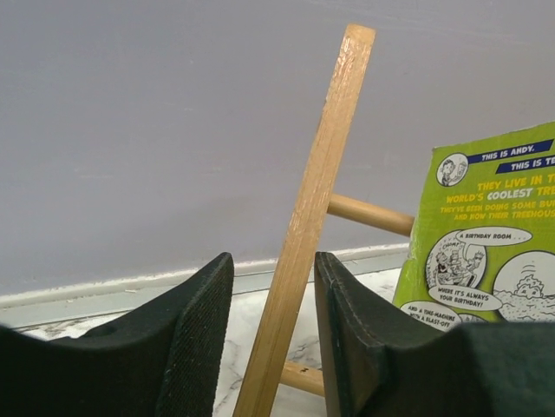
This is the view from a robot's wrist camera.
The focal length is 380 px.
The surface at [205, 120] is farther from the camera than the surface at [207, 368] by 7 inches.
